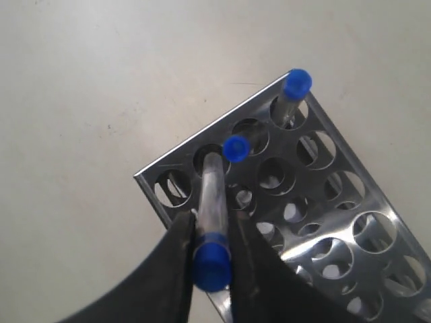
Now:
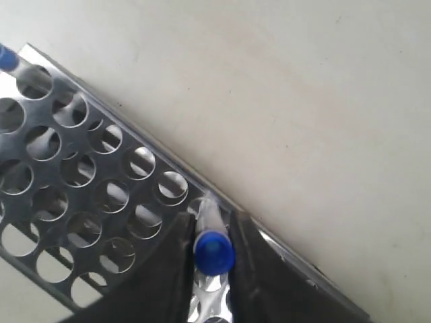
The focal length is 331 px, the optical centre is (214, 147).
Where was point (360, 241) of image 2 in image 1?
out of view
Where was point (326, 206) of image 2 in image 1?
out of view
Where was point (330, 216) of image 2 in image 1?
out of view
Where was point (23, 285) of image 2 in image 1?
hidden
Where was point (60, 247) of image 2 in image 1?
hidden
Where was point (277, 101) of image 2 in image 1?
out of view
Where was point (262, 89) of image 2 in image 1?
out of view
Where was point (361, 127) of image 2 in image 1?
out of view
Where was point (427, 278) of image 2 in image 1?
out of view
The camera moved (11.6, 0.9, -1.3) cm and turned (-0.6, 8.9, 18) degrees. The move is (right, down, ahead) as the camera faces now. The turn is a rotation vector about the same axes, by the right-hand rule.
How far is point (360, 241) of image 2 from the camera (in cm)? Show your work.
In image 1: out of view, so can't triangulate
Depth by eye ≈ 29.6 cm
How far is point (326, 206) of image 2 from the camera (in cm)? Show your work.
In image 1: out of view, so can't triangulate
Depth by eye ≈ 29.5 cm
